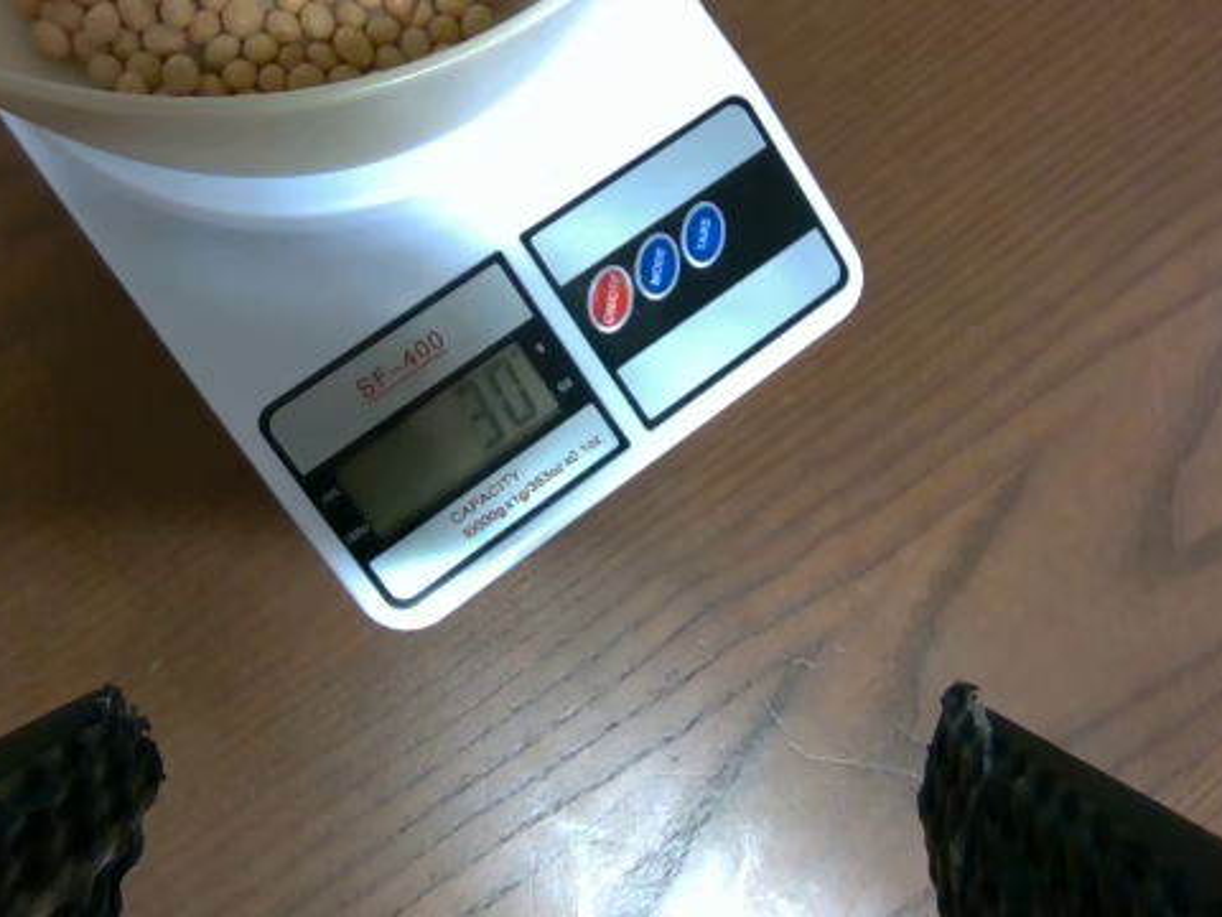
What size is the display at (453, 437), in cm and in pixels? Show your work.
Real size ≈ 5.2 cm
Edges: (355, 506), (541, 377)
Size in pixels = √((541 − 355)² + (506 − 377)²) = 226 px
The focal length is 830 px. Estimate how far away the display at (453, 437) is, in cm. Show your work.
Depth = focal length × real size ÷ size in pixels = 830 × 5.2 ÷ 226 = 19.1 cm
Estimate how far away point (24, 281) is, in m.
0.20
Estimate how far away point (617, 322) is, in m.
0.20
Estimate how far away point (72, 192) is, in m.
0.18
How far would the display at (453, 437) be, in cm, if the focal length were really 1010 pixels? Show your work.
Depth = focal length × real size ÷ size in pixels = 1010 × 5.2 ÷ 226 = 23.2 cm
